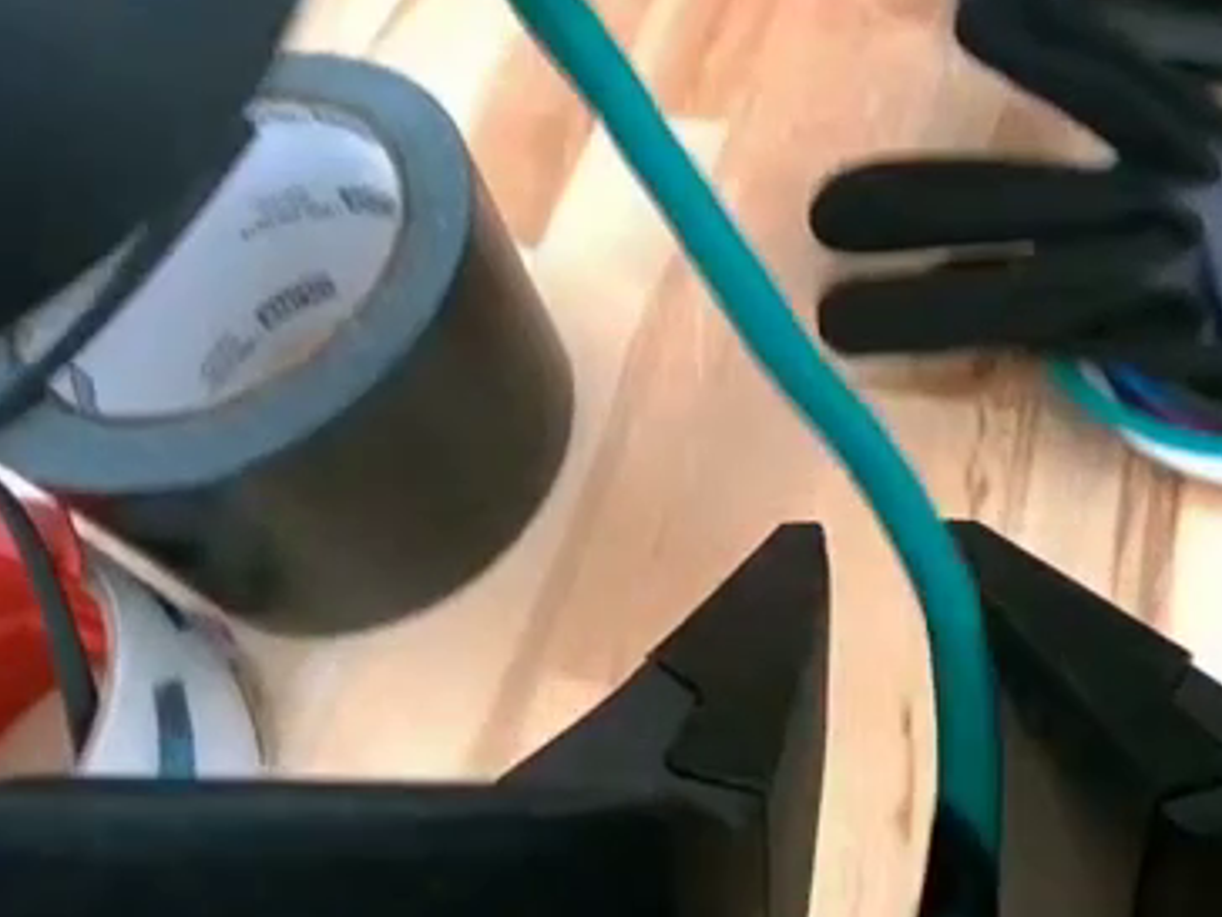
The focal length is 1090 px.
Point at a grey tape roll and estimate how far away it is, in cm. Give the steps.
Pixel: (340, 482)
Edge pixels: (182, 572), (482, 192)
Span in pixels = √((482 - 182)² + (572 - 192)²) = 484 px
Actual span ≈ 9.2 cm
Distance = focal length · actual span / span in pixels = 1090 · 9.2 / 484 = 20.7 cm
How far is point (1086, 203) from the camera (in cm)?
23.5
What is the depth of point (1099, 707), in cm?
6.6
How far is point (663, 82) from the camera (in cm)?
32.3
